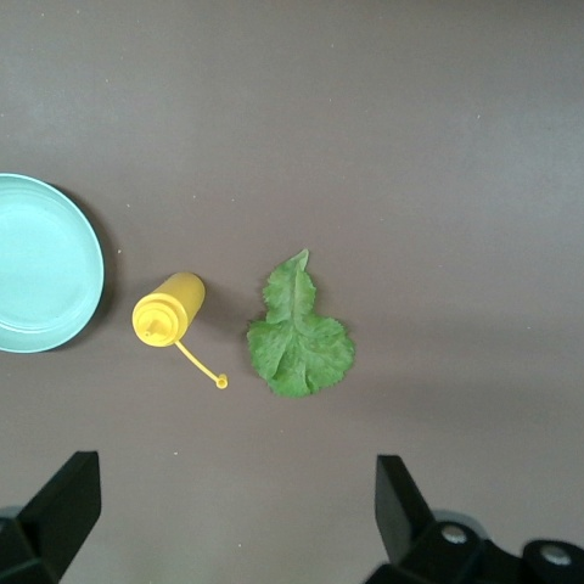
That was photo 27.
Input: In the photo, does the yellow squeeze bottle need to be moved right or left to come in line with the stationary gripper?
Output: right
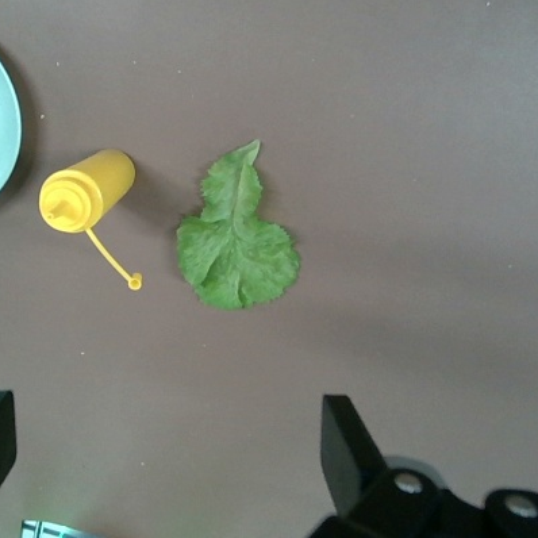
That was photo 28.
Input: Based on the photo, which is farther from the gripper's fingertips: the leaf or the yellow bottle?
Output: the leaf
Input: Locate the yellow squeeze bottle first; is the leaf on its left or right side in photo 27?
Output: right
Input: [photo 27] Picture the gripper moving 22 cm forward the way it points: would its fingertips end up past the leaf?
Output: no
